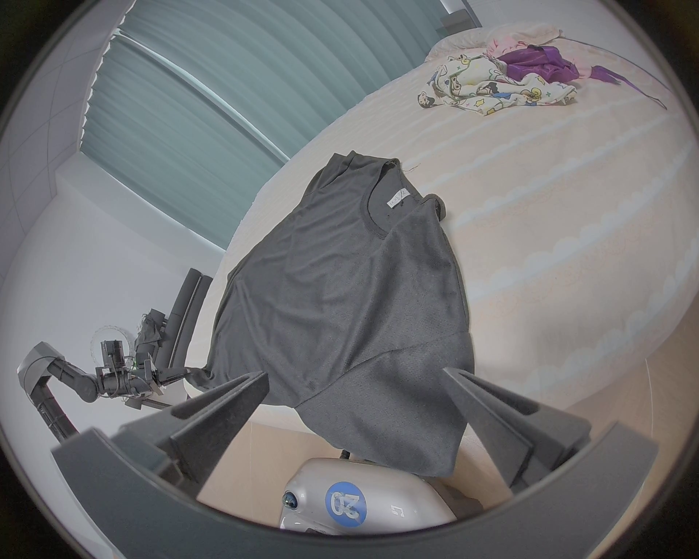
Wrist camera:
The distance between the camera and the point at (363,336) comes out to 168 mm.
The distance between the camera and the point at (390,420) comes out to 124 mm.
The distance between the camera and the point at (281,171) comes out to 1148 mm.
The distance between the camera and the point at (393,208) comes out to 235 mm.
